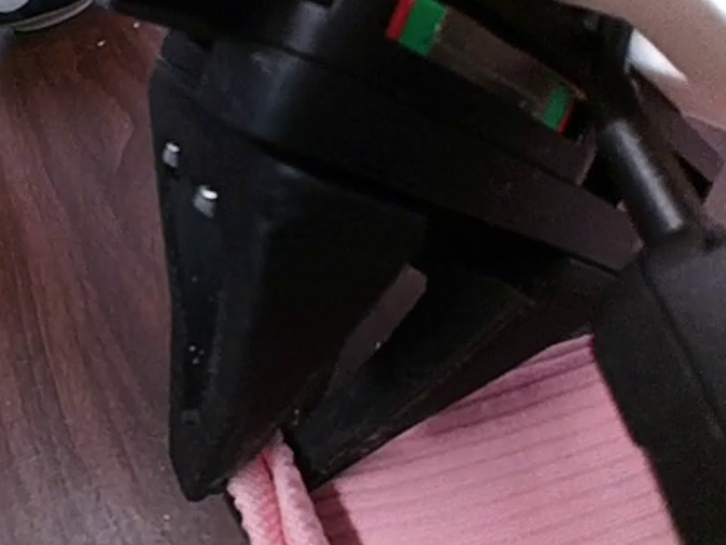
- sensor-to-point at (620, 6) distance: 2.1 in.
- the point at (484, 213) distance from viewpoint: 2.8 in.
- the point at (414, 435) depth: 5.2 in.
- the point at (385, 249) z-depth: 2.7 in.
- which farther the point at (139, 271) or the point at (562, 69): The point at (139, 271).
- the point at (186, 388) depth estimate: 4.1 in.
- real distance the point at (620, 6) to the point at (385, 249): 1.4 in.
